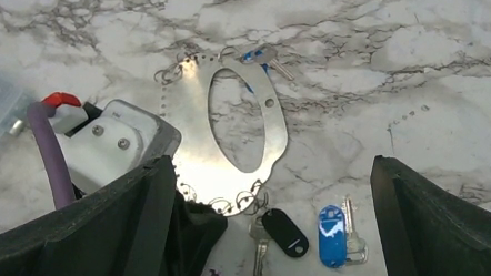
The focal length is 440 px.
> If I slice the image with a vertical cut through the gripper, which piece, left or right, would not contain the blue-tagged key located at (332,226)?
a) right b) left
b) left
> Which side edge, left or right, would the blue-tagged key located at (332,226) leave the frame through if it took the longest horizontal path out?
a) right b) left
b) left
